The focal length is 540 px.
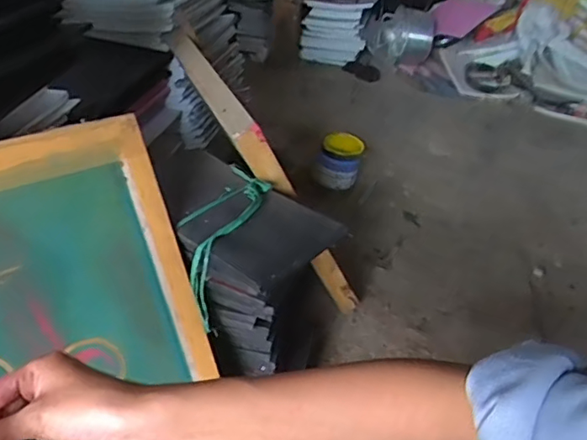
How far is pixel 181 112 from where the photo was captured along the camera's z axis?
1.067m

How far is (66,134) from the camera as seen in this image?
568 millimetres

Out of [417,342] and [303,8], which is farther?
[303,8]

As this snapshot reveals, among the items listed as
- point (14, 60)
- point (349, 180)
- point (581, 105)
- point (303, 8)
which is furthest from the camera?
point (581, 105)

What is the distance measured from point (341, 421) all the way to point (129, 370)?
357 millimetres

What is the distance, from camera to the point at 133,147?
61.7 cm

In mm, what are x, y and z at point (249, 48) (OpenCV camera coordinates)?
(-176, -684, 2149)

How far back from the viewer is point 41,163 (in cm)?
55.5

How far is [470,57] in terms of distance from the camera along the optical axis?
2476 mm

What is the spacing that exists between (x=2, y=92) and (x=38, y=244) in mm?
317

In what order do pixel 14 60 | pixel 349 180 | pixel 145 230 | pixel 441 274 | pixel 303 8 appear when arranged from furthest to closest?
pixel 303 8, pixel 349 180, pixel 441 274, pixel 14 60, pixel 145 230

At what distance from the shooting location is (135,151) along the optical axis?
2.032 ft

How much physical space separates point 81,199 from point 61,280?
8.9 cm

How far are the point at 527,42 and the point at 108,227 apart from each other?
2.253 metres

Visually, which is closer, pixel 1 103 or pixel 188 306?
pixel 188 306

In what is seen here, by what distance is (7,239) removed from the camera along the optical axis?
544 mm

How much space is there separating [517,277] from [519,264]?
0.104 feet

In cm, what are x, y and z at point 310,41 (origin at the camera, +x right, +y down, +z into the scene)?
(6.7, -69.4, 209.6)

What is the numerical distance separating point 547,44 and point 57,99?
221.6cm

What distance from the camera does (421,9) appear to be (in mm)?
2376

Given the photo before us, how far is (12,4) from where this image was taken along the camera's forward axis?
0.682 m

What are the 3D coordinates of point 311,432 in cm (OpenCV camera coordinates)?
(1.1, 13.0, 33.0)

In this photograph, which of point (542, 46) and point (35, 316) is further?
point (542, 46)
